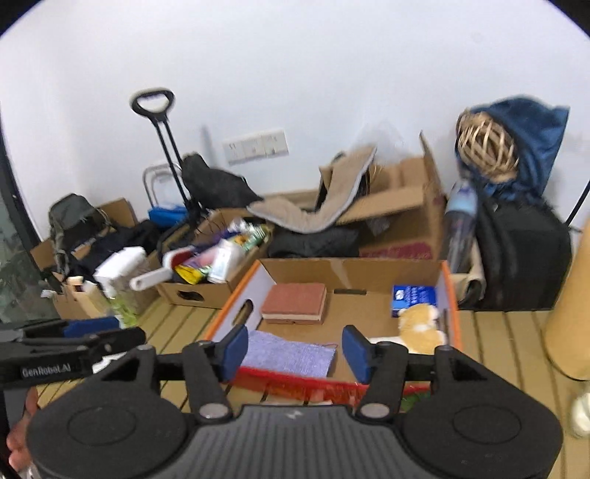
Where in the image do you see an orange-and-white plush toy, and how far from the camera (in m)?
[420, 328], 0.317 m

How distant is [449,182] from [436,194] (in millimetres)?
352

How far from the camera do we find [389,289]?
0.454 meters

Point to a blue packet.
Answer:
(413, 299)

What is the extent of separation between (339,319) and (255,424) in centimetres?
39.9

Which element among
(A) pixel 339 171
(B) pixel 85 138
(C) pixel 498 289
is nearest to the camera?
(C) pixel 498 289

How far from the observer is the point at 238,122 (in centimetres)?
90.2

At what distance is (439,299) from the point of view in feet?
1.254

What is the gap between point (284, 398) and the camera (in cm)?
33.7

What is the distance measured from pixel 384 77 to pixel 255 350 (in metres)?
0.828

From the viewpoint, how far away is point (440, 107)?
2.166ft

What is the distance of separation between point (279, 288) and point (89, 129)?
4.929ft

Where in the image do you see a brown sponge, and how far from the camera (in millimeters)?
[295, 302], 449 millimeters

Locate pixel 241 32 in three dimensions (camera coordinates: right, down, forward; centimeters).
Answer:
(-19.0, -80.8, 68.0)

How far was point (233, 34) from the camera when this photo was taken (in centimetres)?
68.6

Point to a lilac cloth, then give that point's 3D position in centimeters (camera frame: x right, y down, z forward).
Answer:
(291, 354), at (-0.6, 12.3, 36.9)

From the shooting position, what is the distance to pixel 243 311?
452 millimetres

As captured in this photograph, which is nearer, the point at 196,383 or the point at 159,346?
the point at 196,383

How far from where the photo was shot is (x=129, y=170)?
1.162 meters

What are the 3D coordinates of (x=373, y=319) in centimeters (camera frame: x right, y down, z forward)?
(12.3, 8.6, 42.2)

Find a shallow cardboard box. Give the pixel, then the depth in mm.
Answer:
(452,295), 329 mm

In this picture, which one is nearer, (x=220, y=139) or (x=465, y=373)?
(x=465, y=373)
